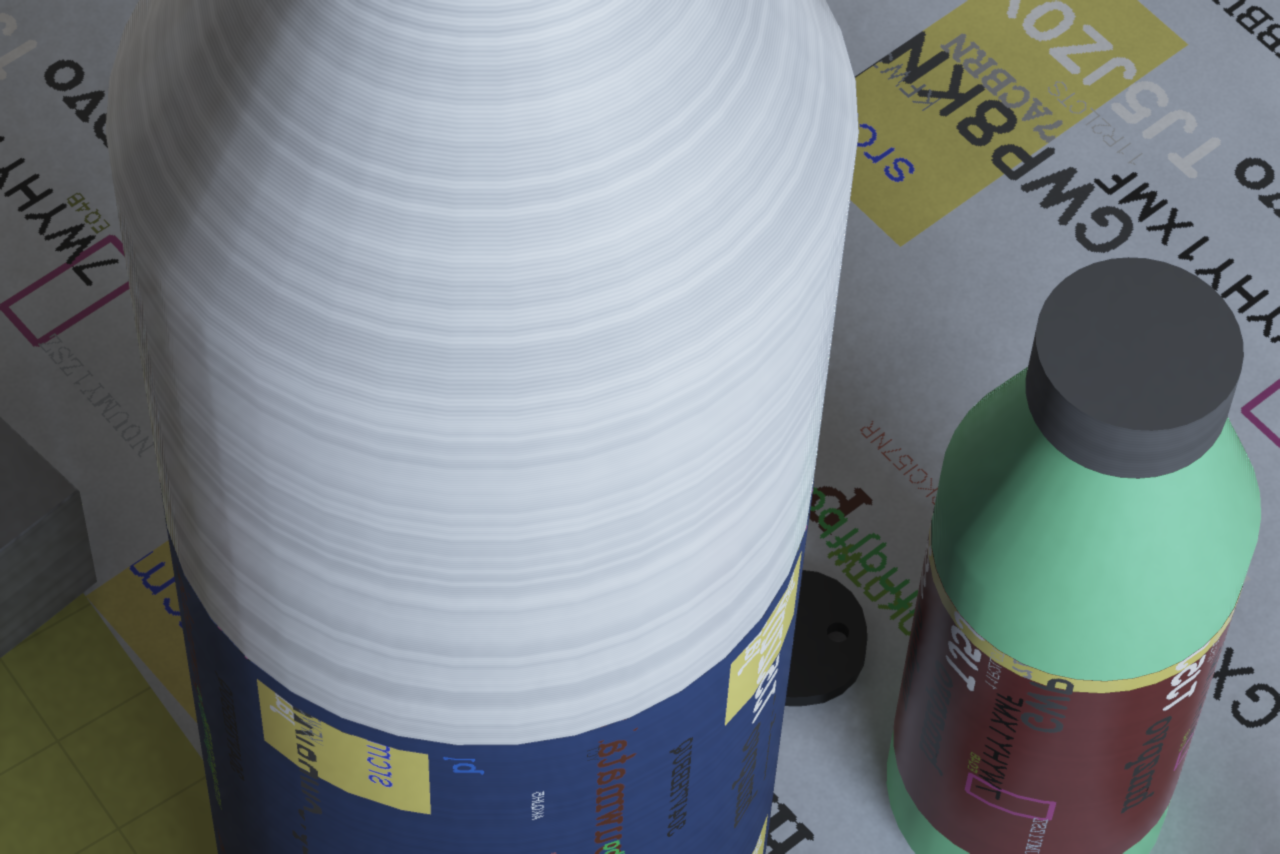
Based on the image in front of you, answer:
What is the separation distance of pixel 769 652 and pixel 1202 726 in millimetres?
177

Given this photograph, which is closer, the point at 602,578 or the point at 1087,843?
the point at 602,578

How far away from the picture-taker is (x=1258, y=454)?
68.5 cm

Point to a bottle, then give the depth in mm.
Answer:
(1078, 576), 547 mm

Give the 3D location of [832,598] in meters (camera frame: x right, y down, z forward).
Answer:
(0.035, 0.031, 0.662)

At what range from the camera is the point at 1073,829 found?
0.608 metres

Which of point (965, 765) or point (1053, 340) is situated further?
point (965, 765)

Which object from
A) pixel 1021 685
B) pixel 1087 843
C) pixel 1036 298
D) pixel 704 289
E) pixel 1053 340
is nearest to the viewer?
pixel 704 289

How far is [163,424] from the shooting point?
0.453 meters

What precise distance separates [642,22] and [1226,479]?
18.6 centimetres

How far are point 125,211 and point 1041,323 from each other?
16.0cm

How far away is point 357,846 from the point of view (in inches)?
19.92

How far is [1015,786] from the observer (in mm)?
597

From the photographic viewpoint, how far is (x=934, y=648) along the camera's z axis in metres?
0.587

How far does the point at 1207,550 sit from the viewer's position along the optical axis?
54.9 centimetres

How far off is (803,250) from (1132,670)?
0.540ft

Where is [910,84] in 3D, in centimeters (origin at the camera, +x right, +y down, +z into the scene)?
(5.4, -6.8, 72.9)

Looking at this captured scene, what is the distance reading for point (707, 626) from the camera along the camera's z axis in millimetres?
469
